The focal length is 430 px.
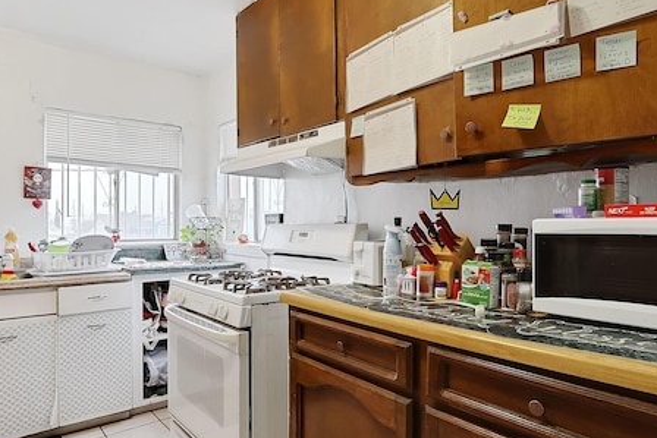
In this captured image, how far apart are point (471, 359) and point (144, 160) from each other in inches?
120

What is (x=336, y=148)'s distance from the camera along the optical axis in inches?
70.9

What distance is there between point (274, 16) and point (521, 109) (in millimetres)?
1513

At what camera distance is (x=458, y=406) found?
102 centimetres

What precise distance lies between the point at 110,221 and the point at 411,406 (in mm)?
2860

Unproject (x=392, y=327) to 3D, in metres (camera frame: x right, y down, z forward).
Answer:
(0.17, 0.29, 1.15)

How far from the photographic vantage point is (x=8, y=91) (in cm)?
275

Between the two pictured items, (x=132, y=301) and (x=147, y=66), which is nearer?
(x=132, y=301)

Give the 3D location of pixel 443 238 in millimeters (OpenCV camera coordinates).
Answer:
(399, 67, 1499)

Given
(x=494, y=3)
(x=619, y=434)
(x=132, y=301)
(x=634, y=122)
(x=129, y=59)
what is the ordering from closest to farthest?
1. (x=619, y=434)
2. (x=634, y=122)
3. (x=494, y=3)
4. (x=132, y=301)
5. (x=129, y=59)

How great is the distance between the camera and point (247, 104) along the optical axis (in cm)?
242

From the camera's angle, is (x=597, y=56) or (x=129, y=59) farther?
(x=129, y=59)

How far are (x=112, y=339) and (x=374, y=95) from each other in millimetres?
2070

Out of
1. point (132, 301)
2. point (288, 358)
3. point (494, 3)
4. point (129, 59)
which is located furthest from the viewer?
point (129, 59)

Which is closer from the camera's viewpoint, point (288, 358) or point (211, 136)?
point (288, 358)

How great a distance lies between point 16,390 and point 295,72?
85.7 inches

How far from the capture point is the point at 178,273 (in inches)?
109

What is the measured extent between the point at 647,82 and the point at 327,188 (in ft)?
5.20

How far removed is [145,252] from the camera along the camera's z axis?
326 centimetres

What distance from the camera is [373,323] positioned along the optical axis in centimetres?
120

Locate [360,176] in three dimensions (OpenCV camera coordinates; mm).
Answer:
(127, -170, 1743)

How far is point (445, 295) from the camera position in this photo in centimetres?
142

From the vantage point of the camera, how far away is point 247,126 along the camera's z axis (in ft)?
7.92
